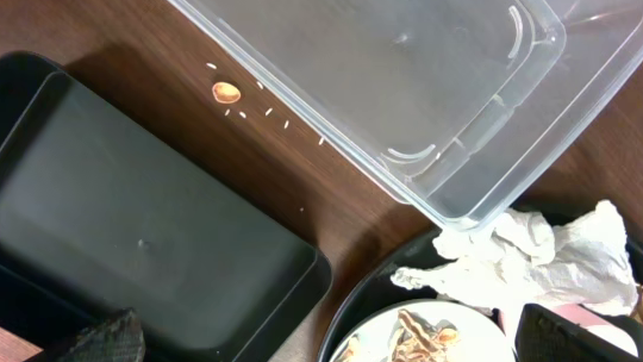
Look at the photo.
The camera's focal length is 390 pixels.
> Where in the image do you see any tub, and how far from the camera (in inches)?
(429, 82), 12.2 inches
